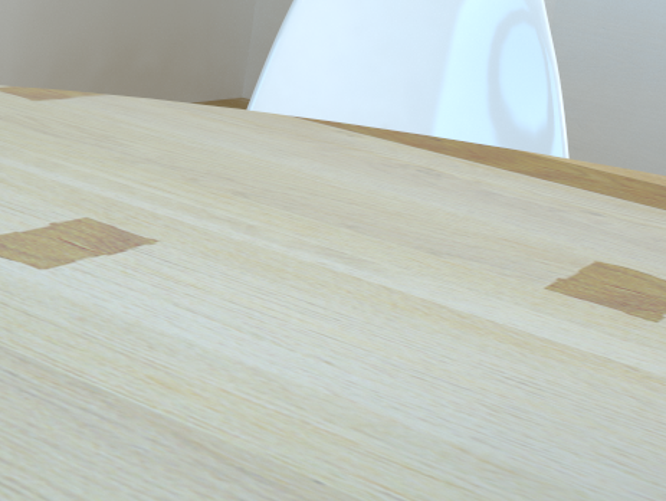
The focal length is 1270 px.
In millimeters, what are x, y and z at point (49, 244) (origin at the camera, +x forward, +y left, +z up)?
(638, 142, 3)

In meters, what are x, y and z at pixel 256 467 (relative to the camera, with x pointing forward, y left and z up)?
(0.44, 0.03, -0.07)

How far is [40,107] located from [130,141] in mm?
115

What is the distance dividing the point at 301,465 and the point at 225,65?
510 centimetres

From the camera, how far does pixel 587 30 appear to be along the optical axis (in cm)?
234

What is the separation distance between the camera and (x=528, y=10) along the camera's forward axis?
5.03ft

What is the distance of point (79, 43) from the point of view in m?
4.59

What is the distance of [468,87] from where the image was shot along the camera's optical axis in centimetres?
155

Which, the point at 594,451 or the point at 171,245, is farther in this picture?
the point at 171,245

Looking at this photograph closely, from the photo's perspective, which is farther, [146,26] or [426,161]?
[146,26]

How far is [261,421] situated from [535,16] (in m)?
1.14

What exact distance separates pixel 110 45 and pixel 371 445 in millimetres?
4439

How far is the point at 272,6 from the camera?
18.0ft

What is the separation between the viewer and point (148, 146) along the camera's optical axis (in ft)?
2.94

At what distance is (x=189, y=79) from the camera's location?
5.25 m

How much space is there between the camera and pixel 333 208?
80 centimetres

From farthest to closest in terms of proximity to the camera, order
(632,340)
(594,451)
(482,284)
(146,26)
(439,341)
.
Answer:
1. (146,26)
2. (482,284)
3. (632,340)
4. (439,341)
5. (594,451)

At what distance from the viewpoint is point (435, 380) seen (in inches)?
21.3

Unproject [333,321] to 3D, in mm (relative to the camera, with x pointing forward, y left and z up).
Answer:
(593, 0, -32)

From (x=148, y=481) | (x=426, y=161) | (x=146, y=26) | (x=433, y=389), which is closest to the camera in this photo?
(x=148, y=481)

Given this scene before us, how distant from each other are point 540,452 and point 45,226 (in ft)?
0.98

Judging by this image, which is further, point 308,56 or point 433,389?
point 308,56

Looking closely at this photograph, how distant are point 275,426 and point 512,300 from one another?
0.23 metres
